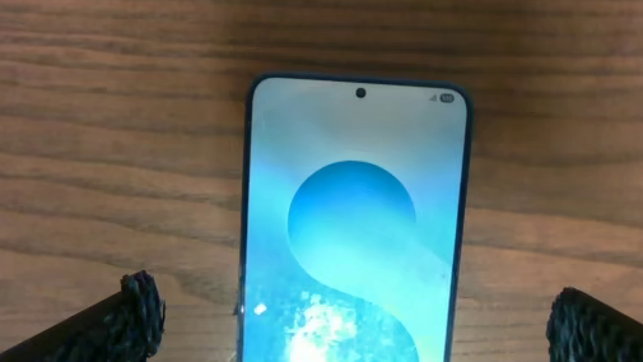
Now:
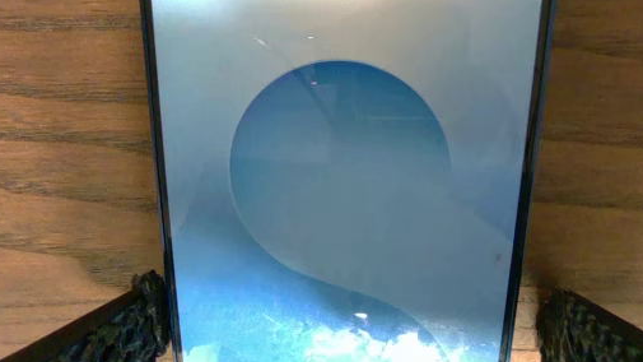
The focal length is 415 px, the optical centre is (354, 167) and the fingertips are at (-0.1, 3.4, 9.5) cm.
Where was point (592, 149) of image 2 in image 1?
[498, 214]
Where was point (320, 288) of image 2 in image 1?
[337, 294]
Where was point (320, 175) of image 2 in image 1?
[342, 225]
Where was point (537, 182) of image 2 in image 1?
[467, 233]
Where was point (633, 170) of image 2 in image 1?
[522, 227]
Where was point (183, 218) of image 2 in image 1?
[256, 249]
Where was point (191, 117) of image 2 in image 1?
[267, 187]
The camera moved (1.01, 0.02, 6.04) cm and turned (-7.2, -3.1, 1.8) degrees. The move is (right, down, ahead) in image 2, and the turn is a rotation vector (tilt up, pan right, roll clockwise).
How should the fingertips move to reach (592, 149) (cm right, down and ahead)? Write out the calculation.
In image 1: (498, 214)
Lens distortion: small
With the camera's turn undone = (498, 214) rotated by (7.2, 3.1, -1.8) degrees = (523, 157)
Shift in x = 523 - 592 = -69 px
Pixels from centre = 523 - 354 = 169 px
Depth = (focal length * move right - pixels from centre * move ahead) / shift = (415 * 1.01 - 169 * 6.04) / (-69) = (419.15 - 1020.76) / (-69) = -601.61 / (-69) = 8.7 cm
Right of the camera = (x - centre x) * depth / focal length = (592 - 354) * 8.7 / 415 = 5.0 cm
Down from the camera = (y - centre y) * depth / focal length = (149 - 167) * 8.7 / 415 = -0.4 cm
From the fingertips = (right, down, depth) - fingertips = (5.0, -0.4, 8.7) - (-0.1, 3.4, 9.5) = (5.1, -3.8, -0.8) cm
Is that point where the fingertips would close? no
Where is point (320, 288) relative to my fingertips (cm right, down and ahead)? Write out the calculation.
In image 1: (337, 294)
Lens distortion: small
With the camera's turn undone = (337, 294) rotated by (7.2, 3.1, -1.8) degrees = (363, 239)
Shift in y = 239 - 288 = -49 px
Pixels from centre = 239 - 167 = 72 px
Depth = (focal length * move down - pixels from centre * move ahead) / shift = (415 * 0.02 - 72 * 6.04) / (-49) = (8.3 - 434.88) / (-49) = -426.58 / (-49) = 8.7 cm
Right of the camera = (x - centre x) * depth / focal length = (320 - 354) * 8.7 / 415 = -0.7 cm
Down from the camera = (y - centre y) * depth / focal length = (288 - 167) * 8.7 / 415 = 2.5 cm
From the fingertips = (right, down, depth) - fingertips = (-0.7, 2.5, 8.7) - (-0.1, 3.4, 9.5) = (-0.6, -0.9, -0.8) cm
Is that point where the fingertips would close? maybe
